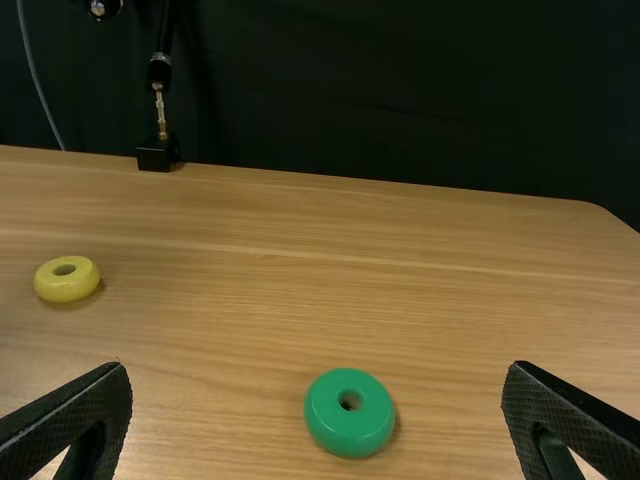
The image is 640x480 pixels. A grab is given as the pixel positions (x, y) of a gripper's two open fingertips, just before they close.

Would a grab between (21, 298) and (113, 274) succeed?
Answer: Yes

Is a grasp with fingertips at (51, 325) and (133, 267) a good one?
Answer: No

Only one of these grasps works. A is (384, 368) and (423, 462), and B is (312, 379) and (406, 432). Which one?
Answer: B

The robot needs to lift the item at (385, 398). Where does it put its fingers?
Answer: [[289, 401], [408, 438]]

